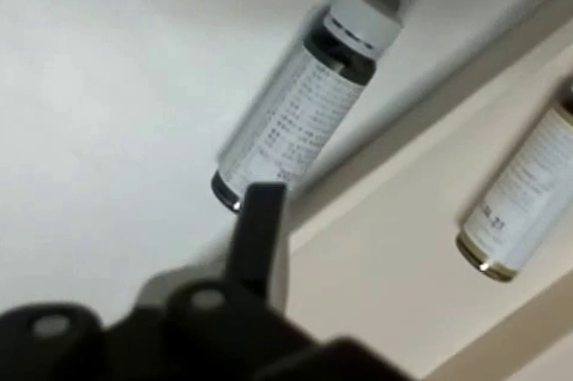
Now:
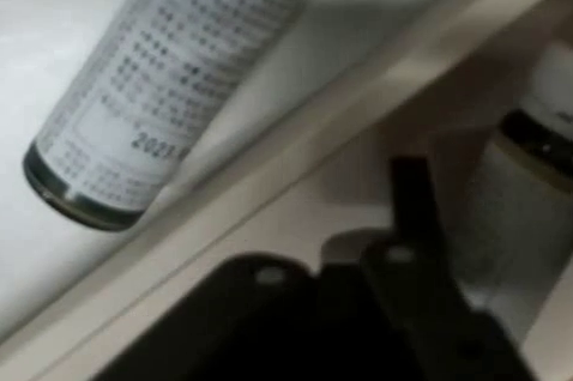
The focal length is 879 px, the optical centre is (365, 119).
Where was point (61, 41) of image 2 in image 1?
[224, 113]
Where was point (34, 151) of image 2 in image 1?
[218, 178]
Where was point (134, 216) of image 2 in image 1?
hidden
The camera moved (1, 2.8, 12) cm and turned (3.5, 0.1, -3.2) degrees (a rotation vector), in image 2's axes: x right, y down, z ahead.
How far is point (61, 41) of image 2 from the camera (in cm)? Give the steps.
In image 1: (224, 113)
Lens distortion: small
Without the rotation = (224, 113) rotated by (-3.5, -0.1, 3.2) degrees = (221, 159)
Disparity in x = 221 - 61 = 160 px
Pixels from centre = 221 - 365 = -144 px
Depth = (focal length * move right - pixels from centre * move ahead) / disparity = (879 * 1 - (-144) * 12) / 160 = (879 - (-1728)) / 160 = 2607 / 160 = 16.3 cm
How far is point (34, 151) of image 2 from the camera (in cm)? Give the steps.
In image 1: (218, 178)
Lens distortion: small
Without the rotation = (218, 178) rotated by (-3.5, -0.1, 3.2) degrees = (211, 224)
Disparity in x = 211 - 34 = 177 px
Pixels from centre = 211 - 365 = -154 px
Depth = (focal length * move right - pixels from centre * move ahead) / disparity = (879 * 1 - (-154) * 12) / 177 = (879 - (-1848)) / 177 = 2727 / 177 = 15.4 cm
